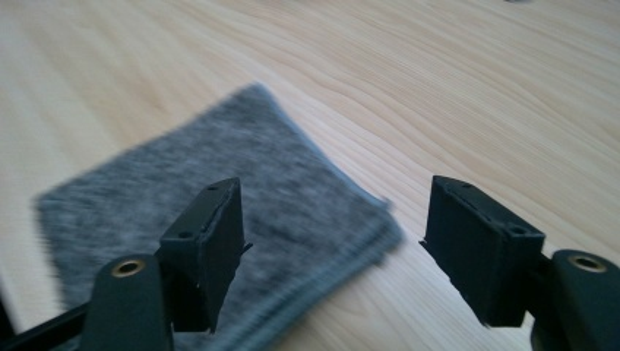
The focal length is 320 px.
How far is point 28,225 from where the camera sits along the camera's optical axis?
6.84 inches

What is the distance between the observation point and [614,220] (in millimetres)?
193

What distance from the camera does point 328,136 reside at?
222 millimetres

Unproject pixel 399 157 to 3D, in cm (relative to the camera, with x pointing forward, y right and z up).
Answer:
(21.4, 6.1, 1.3)

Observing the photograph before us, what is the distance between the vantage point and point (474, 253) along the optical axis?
0.241 ft

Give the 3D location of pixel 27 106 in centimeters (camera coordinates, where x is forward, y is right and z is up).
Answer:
(22.6, -20.2, 5.1)

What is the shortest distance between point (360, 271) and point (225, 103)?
153 mm

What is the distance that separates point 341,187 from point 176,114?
0.428 ft

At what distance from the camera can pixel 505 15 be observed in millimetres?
333

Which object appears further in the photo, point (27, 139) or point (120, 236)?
point (27, 139)

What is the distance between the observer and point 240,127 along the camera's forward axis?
220 millimetres

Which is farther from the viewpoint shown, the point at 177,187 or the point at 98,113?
the point at 98,113

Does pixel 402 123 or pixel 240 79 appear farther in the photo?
pixel 240 79

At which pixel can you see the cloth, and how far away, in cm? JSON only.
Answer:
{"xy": [259, 157], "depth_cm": 20.6}

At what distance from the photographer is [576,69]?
0.282 m

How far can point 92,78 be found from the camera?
0.247m

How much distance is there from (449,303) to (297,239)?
84mm

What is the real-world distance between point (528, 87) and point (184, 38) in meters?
0.300
